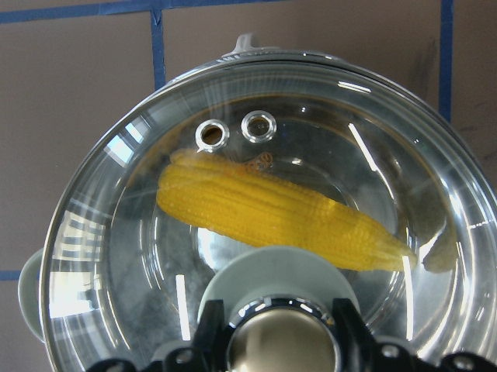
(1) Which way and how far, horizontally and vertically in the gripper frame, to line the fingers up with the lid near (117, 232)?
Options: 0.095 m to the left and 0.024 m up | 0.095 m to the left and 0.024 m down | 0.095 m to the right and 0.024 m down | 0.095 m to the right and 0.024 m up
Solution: 0.095 m to the left and 0.024 m up
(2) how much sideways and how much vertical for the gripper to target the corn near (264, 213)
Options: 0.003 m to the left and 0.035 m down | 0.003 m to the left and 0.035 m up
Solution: 0.003 m to the left and 0.035 m up
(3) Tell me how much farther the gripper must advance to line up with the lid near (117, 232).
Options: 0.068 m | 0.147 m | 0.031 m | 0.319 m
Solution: 0.068 m
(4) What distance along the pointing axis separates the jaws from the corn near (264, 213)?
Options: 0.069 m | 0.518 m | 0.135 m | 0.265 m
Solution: 0.069 m
